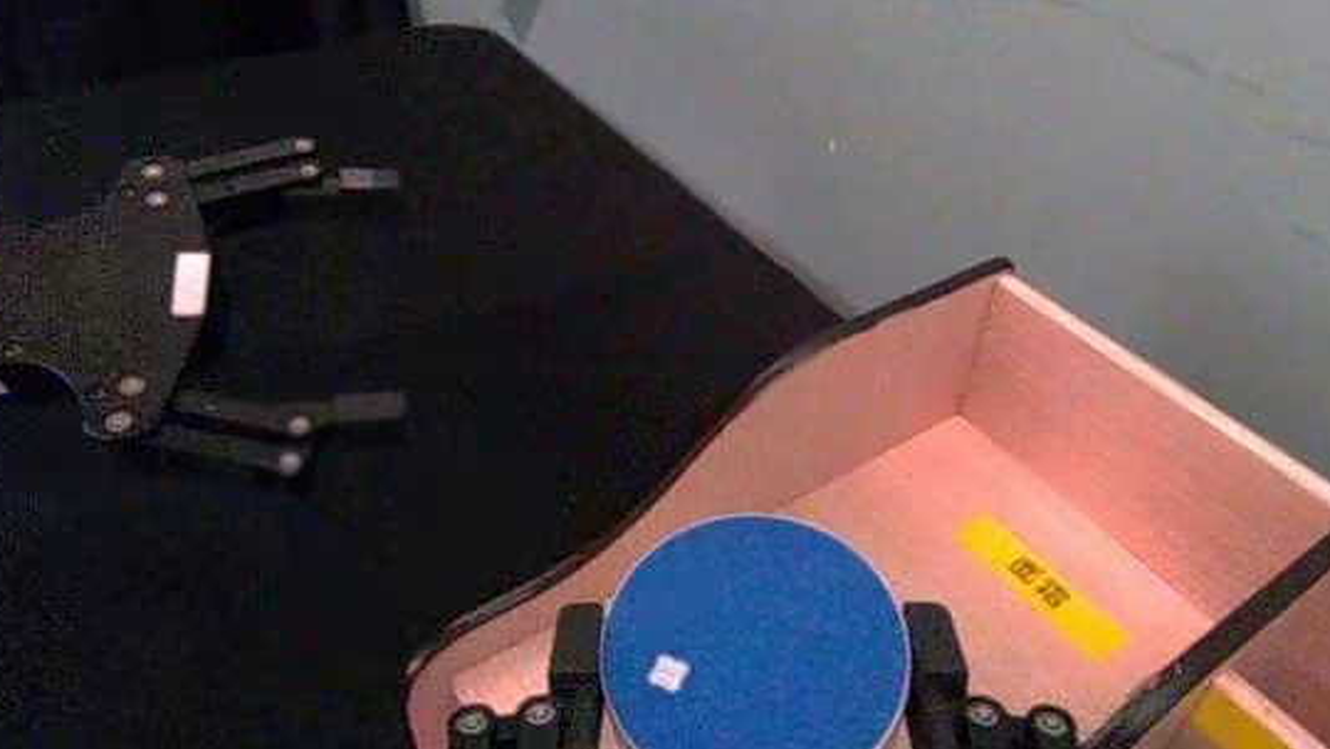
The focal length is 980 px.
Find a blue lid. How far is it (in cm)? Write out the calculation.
Pixel: (757, 656)
Endpoints: (601, 660), (908, 660)
Span in the image = 908 - 601 = 307 px
Physical span ≈ 4.7 cm
Depth = focal length * physical span / span in the image = 980 * 4.7 / 307 = 15.0 cm
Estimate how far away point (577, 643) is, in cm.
14.9
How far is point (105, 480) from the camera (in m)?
0.380
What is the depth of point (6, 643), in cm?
32.3
